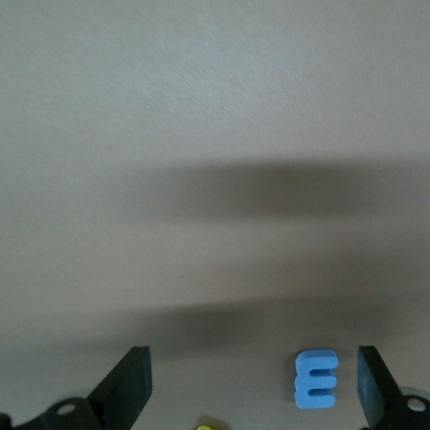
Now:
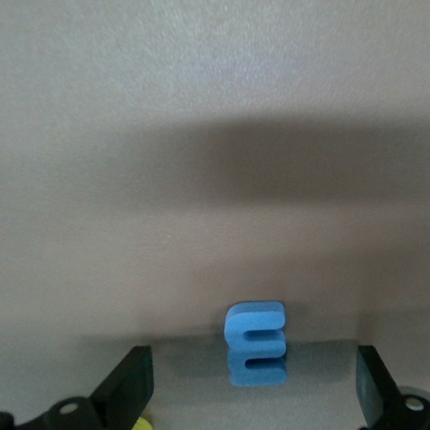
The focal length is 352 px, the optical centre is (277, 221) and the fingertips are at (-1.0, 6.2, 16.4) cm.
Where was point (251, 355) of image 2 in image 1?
[313, 386]
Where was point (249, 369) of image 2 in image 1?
[310, 396]
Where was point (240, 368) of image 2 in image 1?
[304, 395]
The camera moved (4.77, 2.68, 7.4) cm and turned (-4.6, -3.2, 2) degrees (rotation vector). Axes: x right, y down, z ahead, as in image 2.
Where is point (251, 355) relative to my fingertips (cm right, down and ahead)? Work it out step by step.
Match in image 1: (313, 386)
Lens distortion: small
With the camera's turn undone = (313, 386) rotated by (4.6, 3.2, -2) degrees = (337, 352)
Disparity in x = 337 − 251 = 86 px
Pixels from centre = 337 − 277 = 60 px
Depth = (focal length × move right − pixels from centre × move ahead) ÷ disparity = (352 × 4.77 − 60 × 7.4) ÷ 86 = (1679.04 − 444) ÷ 86 = 1235.04 ÷ 86 = 14.4 cm
Right of the camera = (x − centre x) × depth ÷ focal length = (251 − 277) × 14.4 ÷ 352 = -1.1 cm
Down from the camera = (y − centre y) × depth ÷ focal length = (355 − 221) × 14.4 ÷ 352 = 5.5 cm
Offset = (right, down, depth) − fingertips = (-1.1, 5.5, 14.4) − (-1.0, 6.2, 16.4) = (-0.1, -0.7, -2.0) cm
Between the fingers? yes
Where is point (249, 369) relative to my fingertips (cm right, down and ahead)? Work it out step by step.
Match in image 1: (310, 396)
Lens distortion: small
With the camera's turn undone = (310, 396) rotated by (4.6, 3.2, -2) degrees = (334, 362)
Disparity in x = 334 − 249 = 85 px
Pixels from centre = 334 − 277 = 57 px
Depth = (focal length × move right − pixels from centre × move ahead) ÷ disparity = (352 × 4.77 − 57 × 7.4) ÷ 85 = (1679.04 − 421.8) ÷ 85 = 1257.24 ÷ 85 = 14.8 cm
Right of the camera = (x − centre x) × depth ÷ focal length = (249 − 277) × 14.8 ÷ 352 = -1.2 cm
Down from the camera = (y − centre y) × depth ÷ focal length = (369 − 221) × 14.8 ÷ 352 = 6.2 cm
Offset = (right, down, depth) − fingertips = (-1.2, 6.2, 14.8) − (-1.0, 6.2, 16.4) = (-0.2, 0.0, -1.6) cm
Between the fingers? yes
